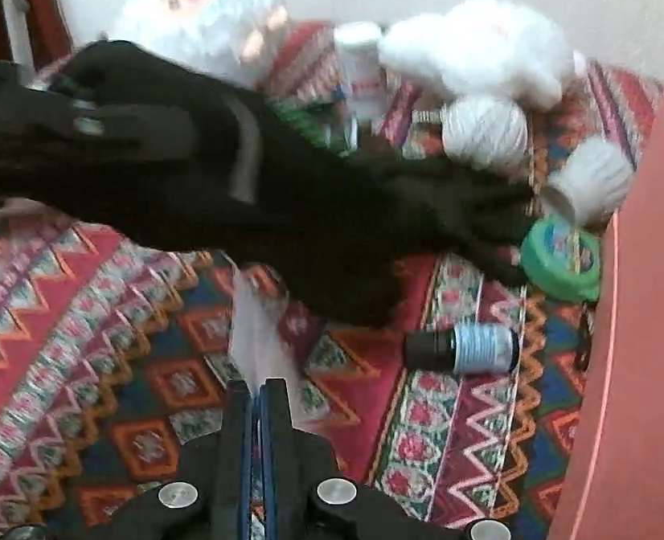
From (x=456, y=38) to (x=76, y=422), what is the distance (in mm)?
387

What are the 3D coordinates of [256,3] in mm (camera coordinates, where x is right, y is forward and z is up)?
(-64, 417, 251)

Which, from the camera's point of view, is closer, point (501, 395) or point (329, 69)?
point (501, 395)

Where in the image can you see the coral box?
(644, 327)

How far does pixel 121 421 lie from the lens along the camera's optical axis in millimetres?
232

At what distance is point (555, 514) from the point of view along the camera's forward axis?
197 mm

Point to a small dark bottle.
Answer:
(466, 346)

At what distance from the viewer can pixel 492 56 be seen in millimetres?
363

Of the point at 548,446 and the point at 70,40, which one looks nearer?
the point at 548,446

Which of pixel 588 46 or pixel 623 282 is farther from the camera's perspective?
pixel 588 46

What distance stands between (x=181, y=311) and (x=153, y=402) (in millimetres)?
62

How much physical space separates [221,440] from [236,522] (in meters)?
0.023

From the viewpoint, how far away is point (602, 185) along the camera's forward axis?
30.6 cm

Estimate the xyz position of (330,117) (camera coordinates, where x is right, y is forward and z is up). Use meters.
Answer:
(0.001, 0.433, 0.136)

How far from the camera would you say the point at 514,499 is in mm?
206

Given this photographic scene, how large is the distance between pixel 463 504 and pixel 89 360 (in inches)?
8.46

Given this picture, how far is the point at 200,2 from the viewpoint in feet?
1.287

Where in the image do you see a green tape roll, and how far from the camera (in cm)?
[559, 251], 28.9 cm

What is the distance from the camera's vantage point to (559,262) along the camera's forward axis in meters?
0.283

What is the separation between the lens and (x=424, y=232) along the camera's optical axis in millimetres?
285

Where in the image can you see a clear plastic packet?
(259, 320)

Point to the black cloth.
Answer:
(331, 214)
